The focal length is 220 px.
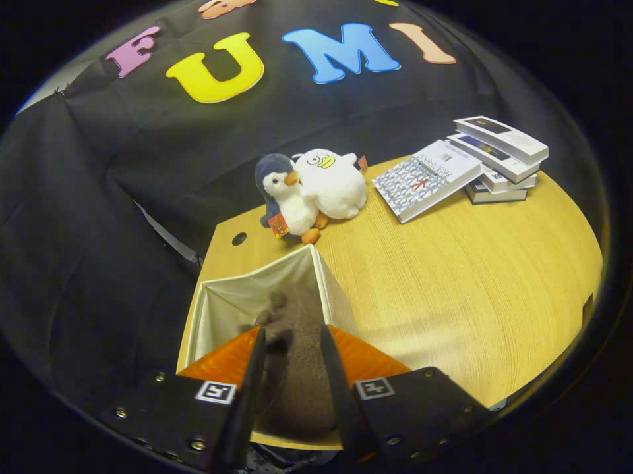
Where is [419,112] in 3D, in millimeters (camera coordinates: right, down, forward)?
(403, -538, 615)

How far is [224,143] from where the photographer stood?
655 millimetres

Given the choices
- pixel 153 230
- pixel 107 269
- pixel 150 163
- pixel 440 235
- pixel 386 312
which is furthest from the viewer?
pixel 153 230

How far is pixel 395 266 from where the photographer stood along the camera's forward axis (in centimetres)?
38.7

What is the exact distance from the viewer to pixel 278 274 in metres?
0.28

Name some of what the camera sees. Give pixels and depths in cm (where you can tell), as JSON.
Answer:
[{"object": "shoe", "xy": [296, 368]}, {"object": "open storage box", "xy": [232, 300], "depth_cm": 30.8}, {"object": "table", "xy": [457, 276], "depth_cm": 31.9}]

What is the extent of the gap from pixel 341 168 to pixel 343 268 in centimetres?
25.0

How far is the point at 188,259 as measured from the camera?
98.5 cm

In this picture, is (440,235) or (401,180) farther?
(401,180)

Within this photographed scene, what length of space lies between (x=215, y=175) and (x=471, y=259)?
84.5cm

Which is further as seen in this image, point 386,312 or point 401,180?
point 401,180

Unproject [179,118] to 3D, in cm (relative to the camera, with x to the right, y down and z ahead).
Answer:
(-46.8, -50.3, 54.4)

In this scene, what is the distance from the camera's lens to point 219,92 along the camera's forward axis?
0.52 m

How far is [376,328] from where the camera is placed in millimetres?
319

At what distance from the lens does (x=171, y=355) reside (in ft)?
2.14

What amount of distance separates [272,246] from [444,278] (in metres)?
0.42

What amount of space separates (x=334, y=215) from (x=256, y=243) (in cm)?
24.6

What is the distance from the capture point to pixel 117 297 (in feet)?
1.73
